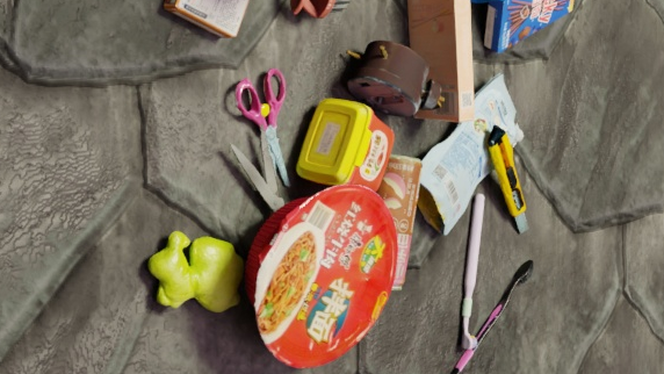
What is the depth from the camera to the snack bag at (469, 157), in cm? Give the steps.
Edges: (511, 99), (421, 213)
Actual span across the line of sight ≈ 17.6 cm
Apparent span = √((511 - 421)² + (213 - 99)²) = 145 px
Focal length ≈ 1070 px
Depth = focal length · actual span / apparent span = 1070 · 17.6 / 145 = 129.9 cm
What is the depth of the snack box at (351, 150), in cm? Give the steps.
Edges: (357, 101), (328, 185)
Actual span across the line of sight ≈ 9.5 cm
Apparent span = √((357 - 328)² + (185 - 101)²) = 89 px
Depth = focal length · actual span / apparent span = 1070 · 9.5 / 89 = 114.2 cm
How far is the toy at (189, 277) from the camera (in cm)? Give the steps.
Edges: (147, 268), (244, 268)
Actual span across the line of sight ≈ 9.5 cm
Apparent span = 244 - 147 = 97 px
Depth = focal length · actual span / apparent span = 1070 · 9.5 / 97 = 104.8 cm
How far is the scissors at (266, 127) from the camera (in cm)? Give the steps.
Edges: (276, 69), (282, 186)
Actual span across the line of sight ≈ 12.2 cm
Apparent span = √((282 - 276)² + (186 - 69)²) = 117 px
Depth = focal length · actual span / apparent span = 1070 · 12.2 / 117 = 111.6 cm
